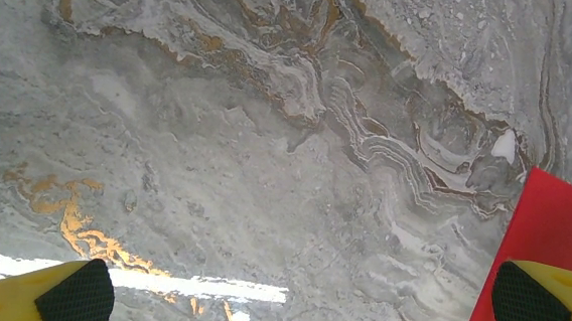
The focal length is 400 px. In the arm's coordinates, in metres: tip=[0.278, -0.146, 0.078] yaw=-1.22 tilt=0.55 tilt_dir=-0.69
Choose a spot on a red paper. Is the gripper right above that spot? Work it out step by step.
Red paper: at (556, 214)
Spot straight below the gripper: (220, 198)
Error right in the image ≈ 0.223 m
Error up in the image ≈ -0.048 m
Image right, in the arm's axes = (cos(yaw), sin(yaw)) = (cos(-1.22), sin(-1.22)) = (0.344, -0.939)
Image up, in the arm's axes = (-sin(yaw), cos(yaw)) = (0.939, 0.344)
Move = error right · image right + error up · image up = 0.223 · (0.344, -0.939) + (-0.048) · (0.939, 0.344) = (0.032, -0.226) m
New position = tip + move = (0.278, -0.146) + (0.032, -0.226) = (0.310, -0.372) m
Distance to move = √(0.032² + (-0.226)²) = 0.228 m
Lined up (within 0.02 m)? 0.228 ≥ 0.02, so no
